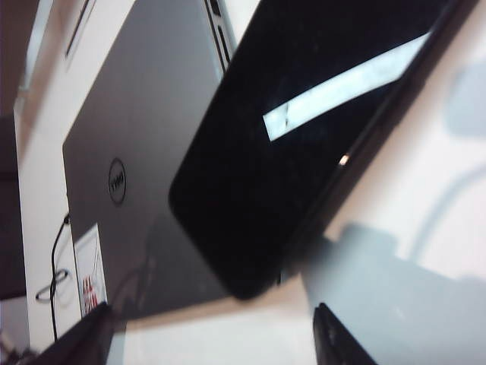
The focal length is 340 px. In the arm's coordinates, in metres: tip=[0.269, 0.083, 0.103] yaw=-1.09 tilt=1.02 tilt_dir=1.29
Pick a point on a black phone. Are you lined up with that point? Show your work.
Black phone: pixel (323, 74)
Spot straight below the gripper: (364, 282)
Gap right in the image: about -0.005 m
Gap up in the image: about 0.084 m
Image right, in the arm's axes = (cos(yaw), sin(yaw)) = (cos(-1.09), sin(-1.09)) = (0.462, -0.887)
Image up, in the arm's axes = (-sin(yaw), cos(yaw)) = (0.887, 0.462)
Move = gap right * image right + gap up * image up = -0.005 * (0.462, -0.887) + 0.084 * (0.887, 0.462) = (0.072, 0.043) m
New position = tip + move = (0.269, 0.083) + (0.072, 0.043) = (0.341, 0.126) m
Length of the move = sqrt(0.072^2 + 0.043^2) = 0.084 m
Lined up (within 0.02 m)? 0.084 >= 0.02, so no
